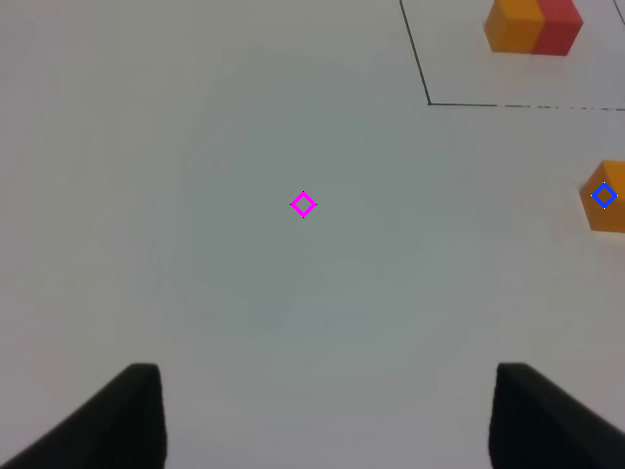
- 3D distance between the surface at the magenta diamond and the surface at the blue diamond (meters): 0.231
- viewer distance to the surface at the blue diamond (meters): 0.456
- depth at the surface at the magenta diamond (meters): 0.443
